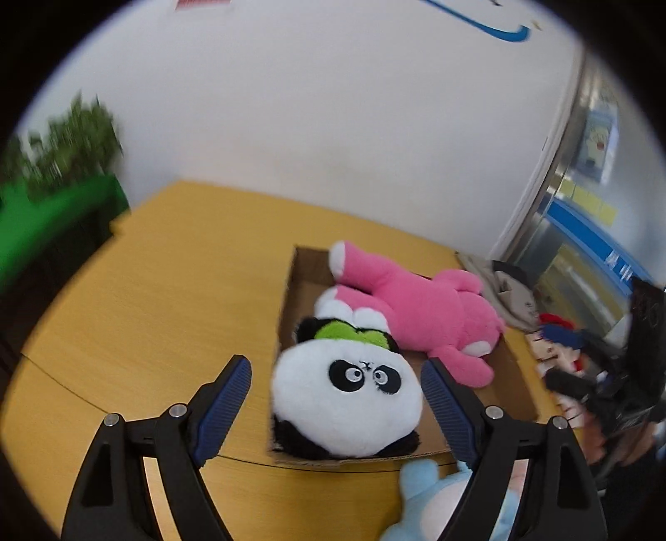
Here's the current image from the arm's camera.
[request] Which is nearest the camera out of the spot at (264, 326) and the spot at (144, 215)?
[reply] spot at (264, 326)
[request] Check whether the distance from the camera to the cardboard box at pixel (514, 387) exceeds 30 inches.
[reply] No
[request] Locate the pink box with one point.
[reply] Not visible
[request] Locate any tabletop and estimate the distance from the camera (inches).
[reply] (167, 291), 15.1 inches
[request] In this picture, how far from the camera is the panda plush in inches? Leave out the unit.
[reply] 8.1
